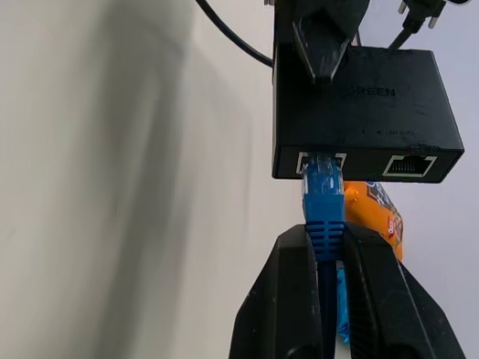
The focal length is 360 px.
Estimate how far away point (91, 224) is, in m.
0.157
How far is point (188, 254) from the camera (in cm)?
21.6
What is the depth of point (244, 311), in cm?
6.8
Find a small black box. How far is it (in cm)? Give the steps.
Pixel: (385, 118)
Edge pixels: (274, 111), (452, 115)
Apparent size = √((452 − 274)² + (115 − 111)²) = 178 px
Real size ≈ 5.7 cm
Depth = focal length × real size ÷ apparent size = 360 × 5.7 ÷ 178 = 11.5 cm
